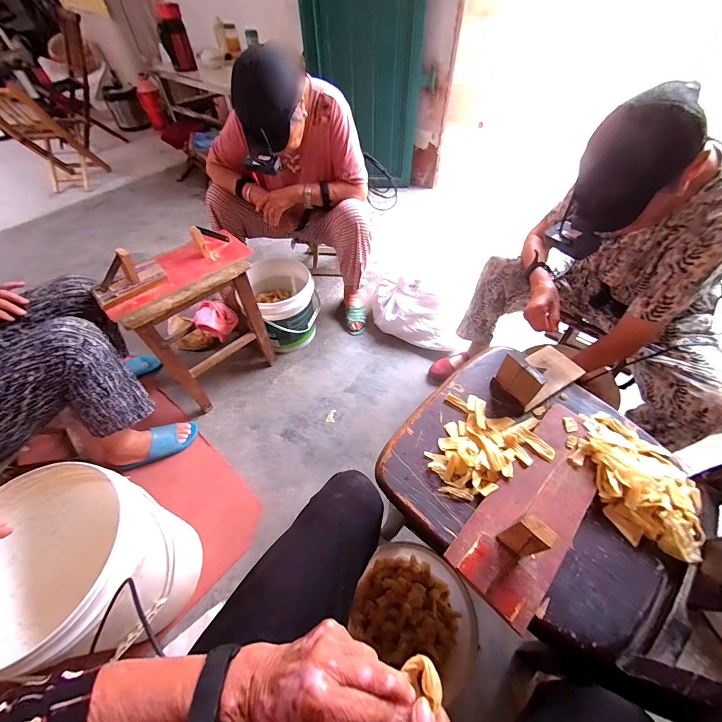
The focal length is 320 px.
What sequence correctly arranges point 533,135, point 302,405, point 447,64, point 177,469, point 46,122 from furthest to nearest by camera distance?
point 533,135 > point 46,122 > point 447,64 > point 302,405 > point 177,469

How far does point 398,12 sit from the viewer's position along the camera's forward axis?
57.29 inches

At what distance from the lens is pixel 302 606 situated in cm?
38.4

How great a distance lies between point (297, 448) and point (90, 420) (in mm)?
514

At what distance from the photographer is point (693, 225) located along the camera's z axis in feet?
1.922

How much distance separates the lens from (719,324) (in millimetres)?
822

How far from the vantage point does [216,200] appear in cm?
112.8

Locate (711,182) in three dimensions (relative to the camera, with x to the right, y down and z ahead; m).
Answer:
(0.608, -0.310, 0.561)

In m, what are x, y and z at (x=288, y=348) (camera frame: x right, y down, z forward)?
(-0.272, -0.046, 1.211)

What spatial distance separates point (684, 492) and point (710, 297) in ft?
1.763

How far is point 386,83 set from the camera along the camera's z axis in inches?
64.92

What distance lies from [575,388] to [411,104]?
5.841 ft

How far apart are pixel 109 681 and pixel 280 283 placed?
1.107 m

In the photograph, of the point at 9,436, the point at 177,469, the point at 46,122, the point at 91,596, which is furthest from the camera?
the point at 46,122

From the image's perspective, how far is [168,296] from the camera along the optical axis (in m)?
0.781

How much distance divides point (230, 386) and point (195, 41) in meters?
2.235

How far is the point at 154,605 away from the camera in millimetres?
627

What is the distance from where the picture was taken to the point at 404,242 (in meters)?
1.787

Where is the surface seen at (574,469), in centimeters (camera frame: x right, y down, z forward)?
(34.3, 17.4, 51.9)

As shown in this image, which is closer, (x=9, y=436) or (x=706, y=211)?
(x=706, y=211)

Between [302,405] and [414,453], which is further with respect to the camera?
[302,405]

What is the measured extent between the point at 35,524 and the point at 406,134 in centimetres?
217.0

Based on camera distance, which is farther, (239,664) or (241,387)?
(241,387)
